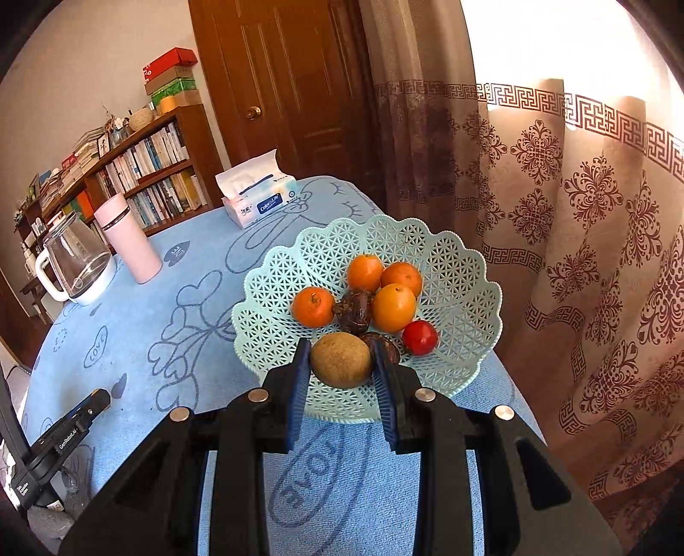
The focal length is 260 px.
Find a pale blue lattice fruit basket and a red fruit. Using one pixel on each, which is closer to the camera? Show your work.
Pale blue lattice fruit basket: at (466, 257), depth ≈ 21.8 cm
Red fruit: at (420, 337), depth ≈ 19.2 cm
Compare the depths: 19.2 < 21.8
Closer: red fruit
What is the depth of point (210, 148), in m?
1.069
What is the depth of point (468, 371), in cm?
14.1
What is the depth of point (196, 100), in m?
0.904
